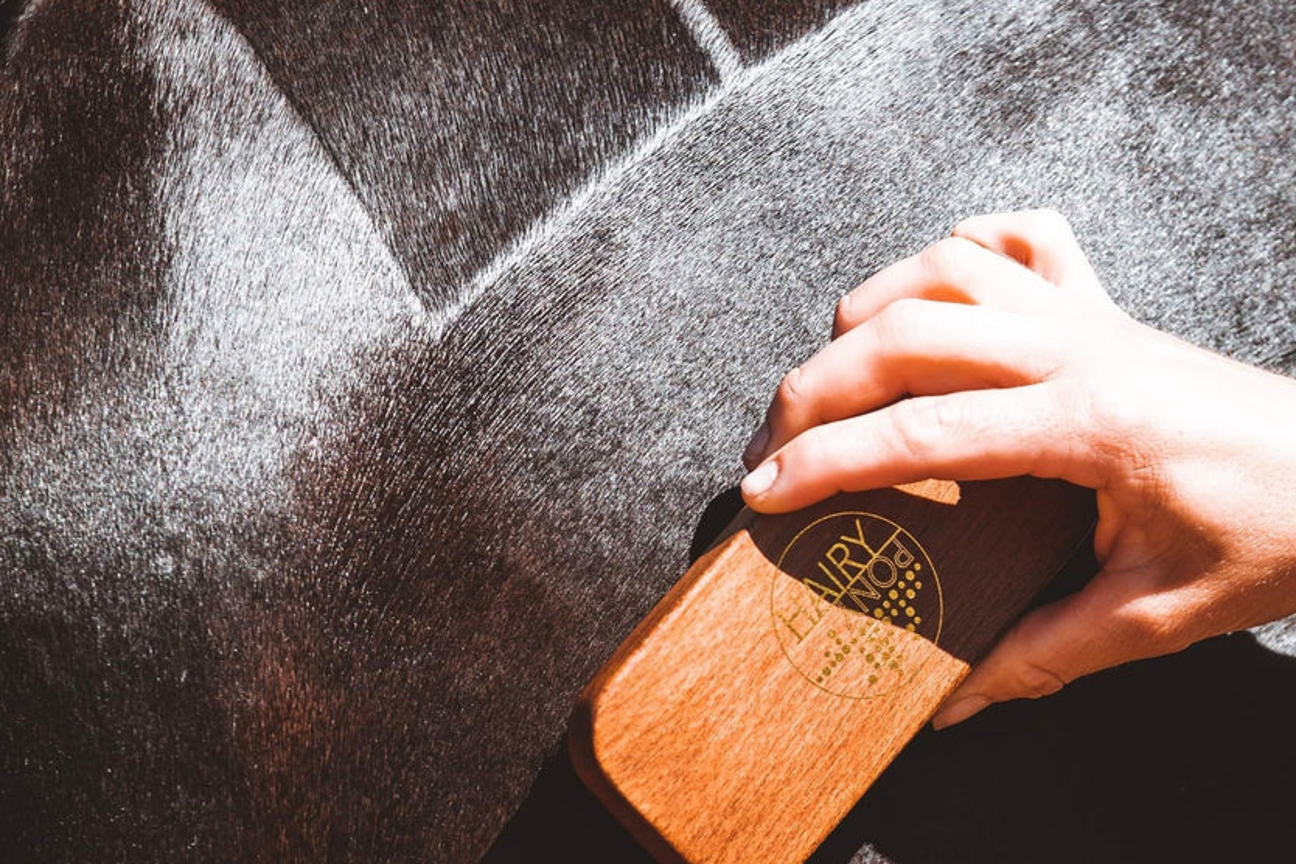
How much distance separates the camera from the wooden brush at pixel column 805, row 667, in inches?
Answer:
24
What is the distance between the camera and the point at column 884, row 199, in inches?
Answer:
26
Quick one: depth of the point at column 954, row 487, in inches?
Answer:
25
